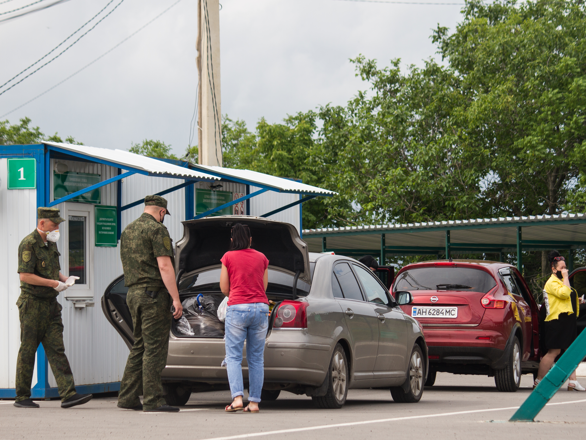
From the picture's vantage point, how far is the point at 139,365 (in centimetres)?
1470

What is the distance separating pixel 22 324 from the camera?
15573mm

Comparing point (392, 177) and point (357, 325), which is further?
point (392, 177)

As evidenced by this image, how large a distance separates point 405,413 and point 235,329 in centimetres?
209

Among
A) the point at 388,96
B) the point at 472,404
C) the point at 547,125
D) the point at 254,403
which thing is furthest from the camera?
the point at 388,96

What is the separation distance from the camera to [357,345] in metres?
16.2

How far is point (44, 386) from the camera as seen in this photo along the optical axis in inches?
677

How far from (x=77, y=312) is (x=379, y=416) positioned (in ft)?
15.8

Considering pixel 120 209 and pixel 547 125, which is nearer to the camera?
pixel 120 209

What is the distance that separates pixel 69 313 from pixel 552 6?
5063 centimetres

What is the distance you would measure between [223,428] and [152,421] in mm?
1076

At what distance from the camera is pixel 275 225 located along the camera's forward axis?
1594cm

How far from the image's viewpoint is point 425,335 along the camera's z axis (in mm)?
21611

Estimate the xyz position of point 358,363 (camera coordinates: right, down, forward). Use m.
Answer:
(0.64, 1.41, 16.28)

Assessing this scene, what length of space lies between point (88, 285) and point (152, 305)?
13.7 feet

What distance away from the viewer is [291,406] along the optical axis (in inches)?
651

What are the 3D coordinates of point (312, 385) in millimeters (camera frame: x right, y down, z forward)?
(172, 1496, 14926)

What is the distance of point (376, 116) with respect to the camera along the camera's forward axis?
68.5m

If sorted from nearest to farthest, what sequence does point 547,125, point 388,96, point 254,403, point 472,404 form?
point 254,403
point 472,404
point 547,125
point 388,96

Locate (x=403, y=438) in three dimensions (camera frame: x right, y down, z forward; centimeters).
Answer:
(77, 151, 1143)

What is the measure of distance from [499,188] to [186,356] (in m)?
50.8

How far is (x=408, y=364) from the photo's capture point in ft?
59.9

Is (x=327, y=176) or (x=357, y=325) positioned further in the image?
(x=327, y=176)
